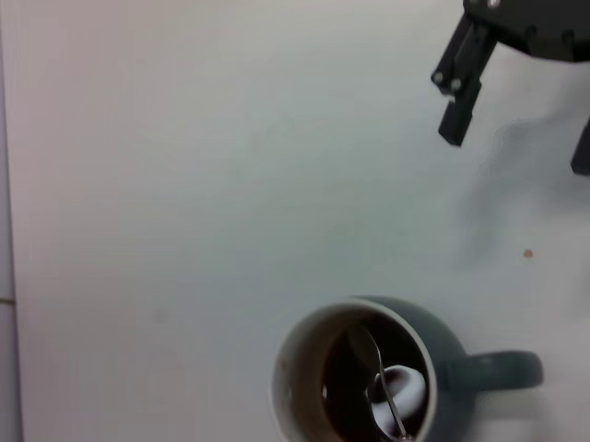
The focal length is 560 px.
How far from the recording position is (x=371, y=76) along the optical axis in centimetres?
38.6

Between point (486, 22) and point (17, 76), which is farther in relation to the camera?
point (17, 76)

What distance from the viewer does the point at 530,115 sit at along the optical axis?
0.332 metres

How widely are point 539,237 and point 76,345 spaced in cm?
34.3

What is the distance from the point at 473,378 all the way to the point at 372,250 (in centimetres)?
12.1

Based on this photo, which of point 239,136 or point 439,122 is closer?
point 439,122

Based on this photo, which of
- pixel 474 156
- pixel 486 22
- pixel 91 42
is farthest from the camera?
pixel 91 42

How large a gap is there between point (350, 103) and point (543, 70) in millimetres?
120

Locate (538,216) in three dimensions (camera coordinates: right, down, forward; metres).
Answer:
(0.140, -0.004, 0.316)

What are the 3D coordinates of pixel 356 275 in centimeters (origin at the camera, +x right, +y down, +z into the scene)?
(4.3, 3.3, 35.5)

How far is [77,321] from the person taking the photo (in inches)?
17.62

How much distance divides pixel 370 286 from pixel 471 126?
0.382 feet

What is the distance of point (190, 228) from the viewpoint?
0.421 meters

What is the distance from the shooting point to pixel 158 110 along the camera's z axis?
1.528ft

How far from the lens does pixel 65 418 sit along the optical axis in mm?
431

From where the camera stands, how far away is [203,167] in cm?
43.0

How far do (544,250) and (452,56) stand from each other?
4.80 inches

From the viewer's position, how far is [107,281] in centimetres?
44.4

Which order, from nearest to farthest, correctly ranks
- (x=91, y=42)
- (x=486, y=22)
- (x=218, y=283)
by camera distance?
(x=486, y=22) < (x=218, y=283) < (x=91, y=42)

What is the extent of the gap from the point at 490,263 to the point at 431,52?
14.5 centimetres

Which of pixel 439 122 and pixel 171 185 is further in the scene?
pixel 171 185

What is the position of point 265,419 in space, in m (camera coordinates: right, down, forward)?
(-0.015, 0.125, 0.359)

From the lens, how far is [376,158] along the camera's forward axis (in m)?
0.369
